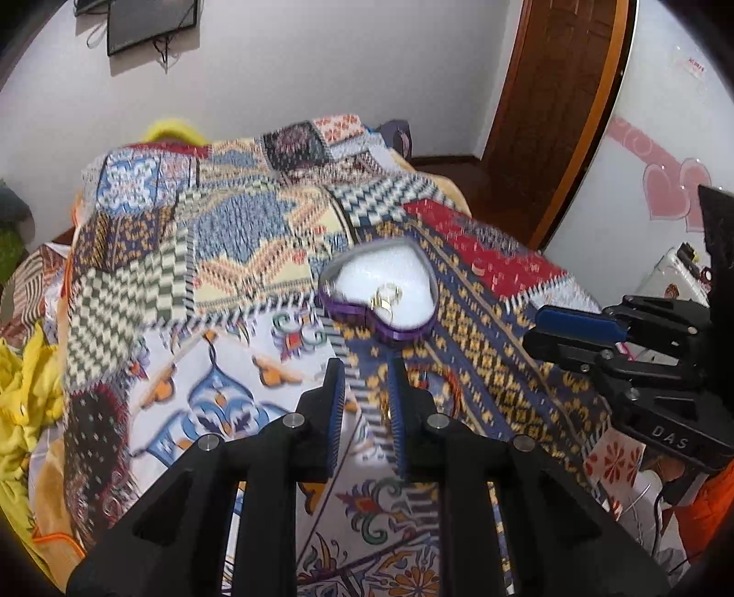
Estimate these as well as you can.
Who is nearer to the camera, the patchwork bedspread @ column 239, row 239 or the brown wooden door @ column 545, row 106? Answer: The patchwork bedspread.
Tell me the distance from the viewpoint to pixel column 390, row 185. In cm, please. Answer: Roughly 41.8 centimeters.
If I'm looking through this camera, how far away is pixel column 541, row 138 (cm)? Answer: Roughly 136.5 centimeters.
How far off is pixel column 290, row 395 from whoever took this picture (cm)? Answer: Roughly 19.3 centimeters.
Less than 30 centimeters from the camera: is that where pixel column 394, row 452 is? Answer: Yes.
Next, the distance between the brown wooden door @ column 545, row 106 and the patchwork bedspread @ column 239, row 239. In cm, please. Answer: Roughly 195.6 centimeters.
